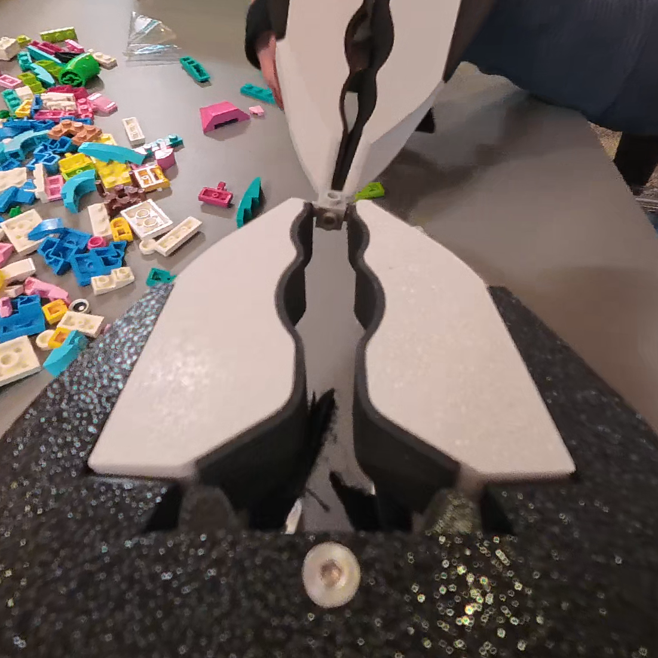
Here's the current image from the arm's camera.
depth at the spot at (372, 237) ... 108 mm.
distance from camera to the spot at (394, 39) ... 153 mm.
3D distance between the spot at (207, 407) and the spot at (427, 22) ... 154 mm.
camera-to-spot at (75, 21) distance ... 348 mm.
